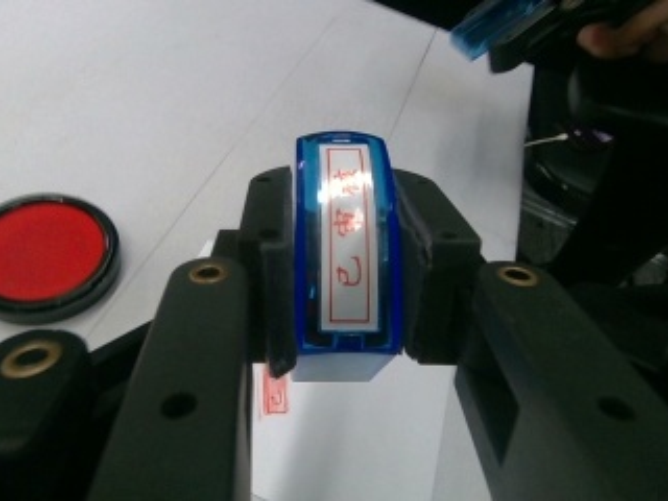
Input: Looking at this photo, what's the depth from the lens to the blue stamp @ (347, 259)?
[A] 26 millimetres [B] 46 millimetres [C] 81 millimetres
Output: [C] 81 millimetres
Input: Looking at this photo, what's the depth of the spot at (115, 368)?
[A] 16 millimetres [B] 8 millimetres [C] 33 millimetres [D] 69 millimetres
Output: [D] 69 millimetres
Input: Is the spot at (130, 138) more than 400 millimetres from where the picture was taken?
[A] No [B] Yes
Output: [A] No
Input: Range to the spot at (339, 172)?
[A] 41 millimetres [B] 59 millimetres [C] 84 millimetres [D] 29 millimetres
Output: [C] 84 millimetres
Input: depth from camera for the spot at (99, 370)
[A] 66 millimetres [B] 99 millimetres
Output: [A] 66 millimetres
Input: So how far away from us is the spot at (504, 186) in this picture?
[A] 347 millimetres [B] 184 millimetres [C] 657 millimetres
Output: [A] 347 millimetres
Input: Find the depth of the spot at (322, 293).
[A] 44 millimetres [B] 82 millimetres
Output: [B] 82 millimetres
